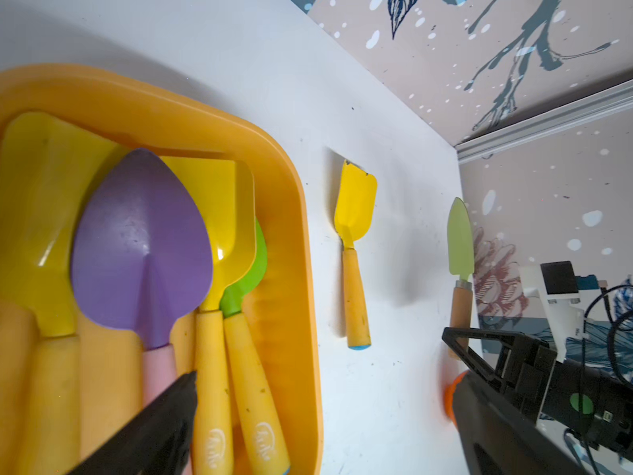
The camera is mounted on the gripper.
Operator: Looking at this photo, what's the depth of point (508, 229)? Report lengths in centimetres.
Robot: 65.6 centimetres
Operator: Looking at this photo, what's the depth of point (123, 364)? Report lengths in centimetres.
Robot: 16.9 centimetres
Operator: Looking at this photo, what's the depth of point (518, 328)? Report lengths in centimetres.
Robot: 62.7 centimetres
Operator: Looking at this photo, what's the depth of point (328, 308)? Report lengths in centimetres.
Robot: 29.3 centimetres
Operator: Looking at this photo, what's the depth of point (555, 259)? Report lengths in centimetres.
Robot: 58.5 centimetres
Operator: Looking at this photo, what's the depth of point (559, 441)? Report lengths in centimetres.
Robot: 23.5 centimetres
